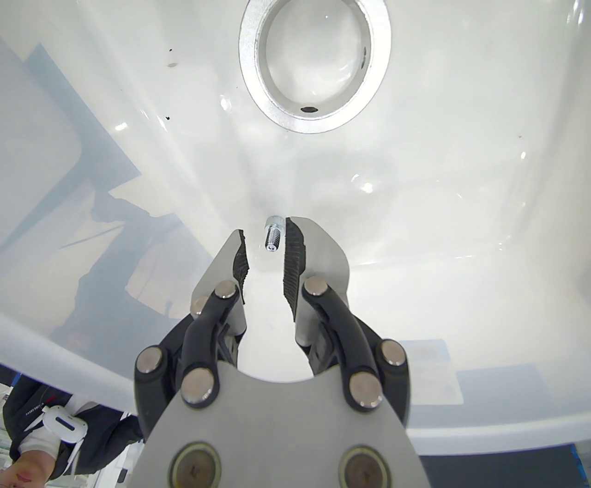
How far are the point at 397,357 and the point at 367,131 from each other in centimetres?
9.1

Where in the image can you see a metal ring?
(318, 125)

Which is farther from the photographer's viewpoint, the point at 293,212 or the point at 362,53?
the point at 293,212

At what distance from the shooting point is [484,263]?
14.6 cm

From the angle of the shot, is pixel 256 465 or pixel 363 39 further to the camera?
pixel 363 39

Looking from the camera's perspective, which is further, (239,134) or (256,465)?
(239,134)

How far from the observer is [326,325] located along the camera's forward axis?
0.074m

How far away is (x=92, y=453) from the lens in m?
0.692

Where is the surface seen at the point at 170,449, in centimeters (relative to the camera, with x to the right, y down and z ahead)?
(-2.5, 4.7, 4.6)

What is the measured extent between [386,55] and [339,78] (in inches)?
0.74

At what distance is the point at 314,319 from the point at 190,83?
4.26 inches

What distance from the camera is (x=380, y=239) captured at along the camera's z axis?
0.144 m

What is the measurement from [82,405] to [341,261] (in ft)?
3.838

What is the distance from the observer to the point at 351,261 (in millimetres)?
162

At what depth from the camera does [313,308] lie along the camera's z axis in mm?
79

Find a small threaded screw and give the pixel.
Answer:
[272, 236]

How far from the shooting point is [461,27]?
6.9cm

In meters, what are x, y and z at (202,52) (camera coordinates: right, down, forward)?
(-0.032, -0.073, 0.083)

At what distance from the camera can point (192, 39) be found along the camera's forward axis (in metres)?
0.081
